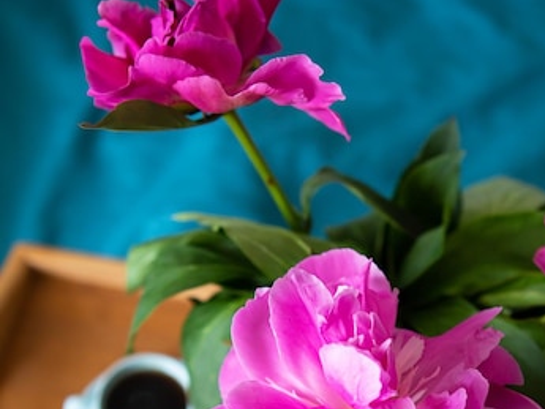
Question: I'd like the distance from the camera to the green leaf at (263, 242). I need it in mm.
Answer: 815 millimeters

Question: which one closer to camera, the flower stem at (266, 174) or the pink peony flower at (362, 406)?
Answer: the pink peony flower

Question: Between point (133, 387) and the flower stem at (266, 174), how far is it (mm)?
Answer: 233 millimeters

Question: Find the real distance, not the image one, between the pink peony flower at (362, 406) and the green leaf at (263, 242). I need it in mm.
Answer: 195 millimeters

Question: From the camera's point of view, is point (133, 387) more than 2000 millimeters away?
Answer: no

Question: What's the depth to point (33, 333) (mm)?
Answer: 1085 millimeters

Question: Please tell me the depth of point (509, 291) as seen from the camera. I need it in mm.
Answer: 852 millimeters

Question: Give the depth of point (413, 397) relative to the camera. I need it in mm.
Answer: 657 millimeters

